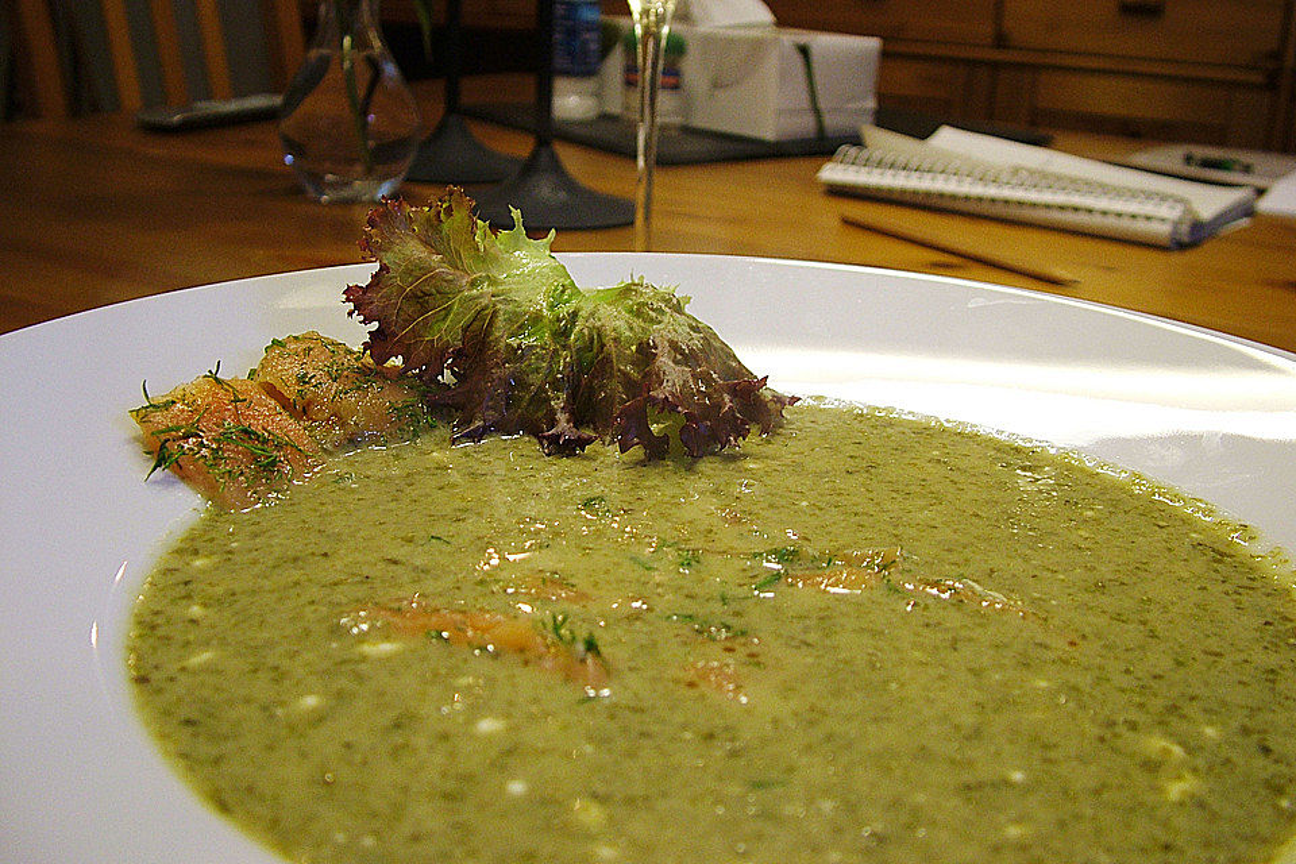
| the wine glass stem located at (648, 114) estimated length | 10.2 centimetres |
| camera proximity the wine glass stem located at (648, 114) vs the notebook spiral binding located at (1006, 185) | the wine glass stem |
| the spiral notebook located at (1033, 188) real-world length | 21.0 centimetres |
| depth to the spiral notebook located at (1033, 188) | 87.0 centimetres |
